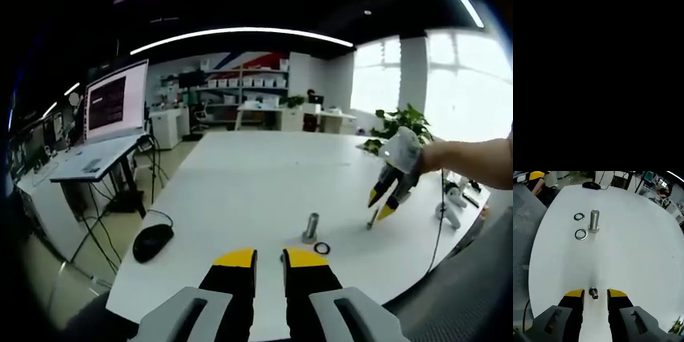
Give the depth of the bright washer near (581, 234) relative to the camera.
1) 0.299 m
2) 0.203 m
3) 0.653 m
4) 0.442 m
2
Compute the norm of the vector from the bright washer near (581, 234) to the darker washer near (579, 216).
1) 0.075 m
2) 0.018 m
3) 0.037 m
1
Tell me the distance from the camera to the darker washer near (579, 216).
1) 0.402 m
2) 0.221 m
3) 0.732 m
2
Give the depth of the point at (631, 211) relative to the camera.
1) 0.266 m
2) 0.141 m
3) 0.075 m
1
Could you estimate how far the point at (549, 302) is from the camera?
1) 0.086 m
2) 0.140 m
2
